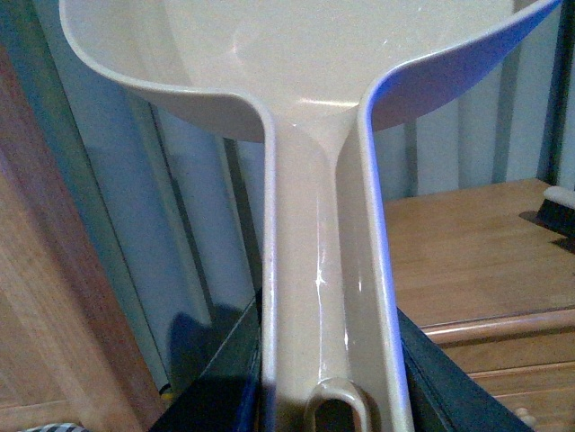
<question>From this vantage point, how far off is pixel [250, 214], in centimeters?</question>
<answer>79.8</answer>
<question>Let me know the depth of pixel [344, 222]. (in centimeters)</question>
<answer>9.6</answer>
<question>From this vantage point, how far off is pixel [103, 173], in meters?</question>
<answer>0.706</answer>
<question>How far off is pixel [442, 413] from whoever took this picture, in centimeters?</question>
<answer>6.3</answer>
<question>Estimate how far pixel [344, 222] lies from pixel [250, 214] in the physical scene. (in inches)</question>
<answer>27.9</answer>
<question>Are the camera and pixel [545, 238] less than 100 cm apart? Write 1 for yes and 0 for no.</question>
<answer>1</answer>
